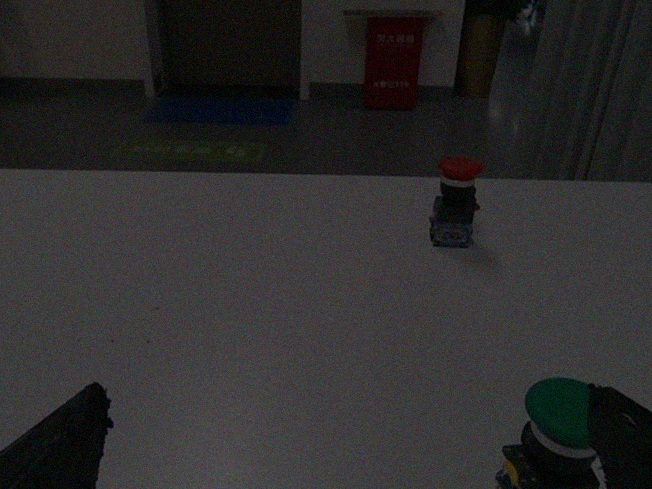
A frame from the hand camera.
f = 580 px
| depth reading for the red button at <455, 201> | 496 millimetres |
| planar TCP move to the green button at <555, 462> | Right 102 millimetres, down 117 millimetres |
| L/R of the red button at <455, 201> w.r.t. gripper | Right |
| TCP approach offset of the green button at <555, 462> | 91 millimetres |
